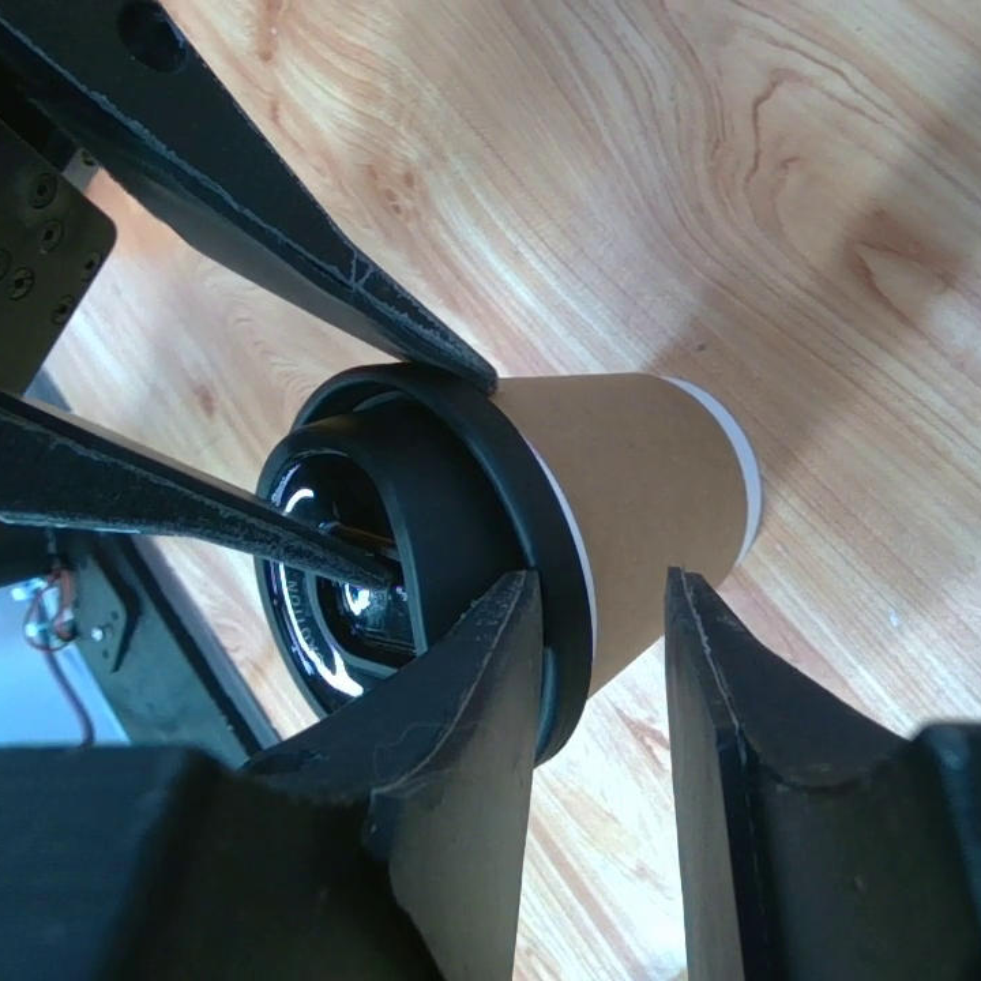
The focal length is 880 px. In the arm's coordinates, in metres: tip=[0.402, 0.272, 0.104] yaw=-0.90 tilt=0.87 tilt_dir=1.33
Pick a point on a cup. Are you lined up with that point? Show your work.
Cup: pixel (624, 470)
Where the gripper would land if lowered vertically: (820, 484)
Offset right in the picture ≈ -0.016 m
Offset up in the picture ≈ 0.013 m
Picture right, in the arm's axes = (cos(yaw), sin(yaw)) = (cos(-0.90), sin(-0.90)) = (0.622, -0.783)
Picture up, in the arm's axes = (-sin(yaw), cos(yaw)) = (0.783, 0.622)
Move = offset right * picture right + offset up * picture up = -0.016 * (0.622, -0.783) + 0.013 * (0.783, 0.622) = (0.000, 0.021) m
Goal = tip + move = (0.402, 0.272) + (0.000, 0.021) = (0.402, 0.293) m
Length of the move = sqrt(0.000^2 + 0.021^2) = 0.021 m
Lined up (within 0.02 m)? 0.021 >= 0.02, so no
